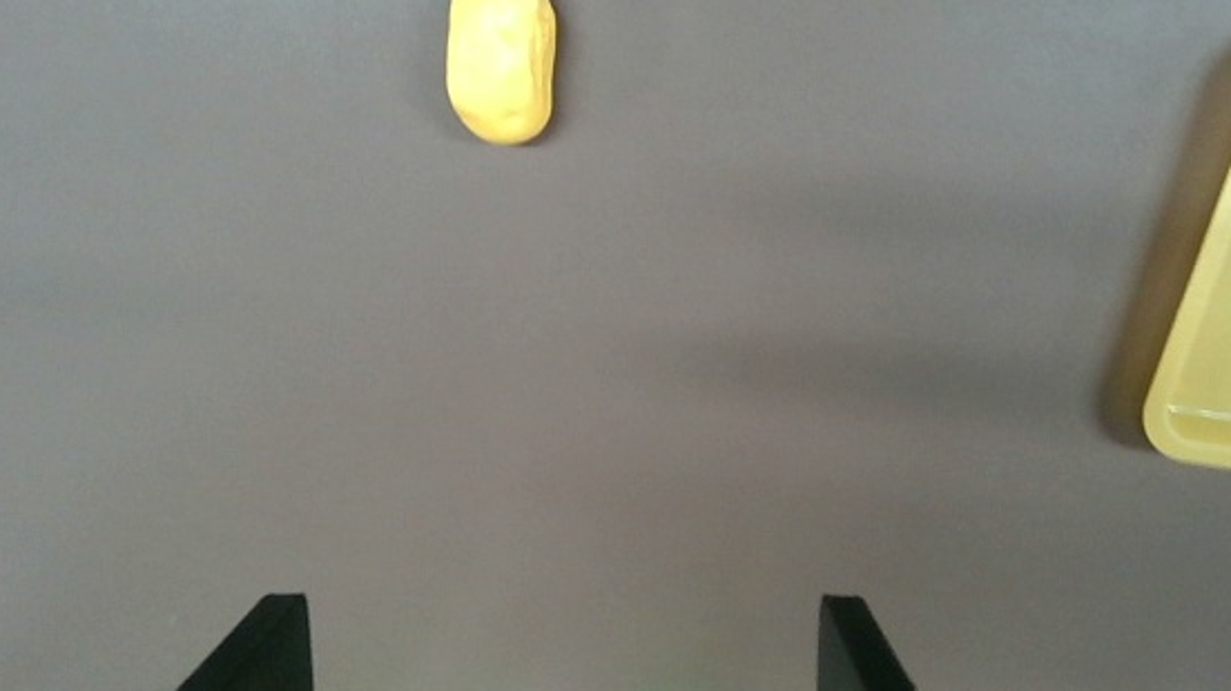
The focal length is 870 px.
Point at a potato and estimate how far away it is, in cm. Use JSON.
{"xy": [500, 54], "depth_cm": 46.1}
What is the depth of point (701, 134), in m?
0.514
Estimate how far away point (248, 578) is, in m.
0.621
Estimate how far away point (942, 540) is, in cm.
58.3
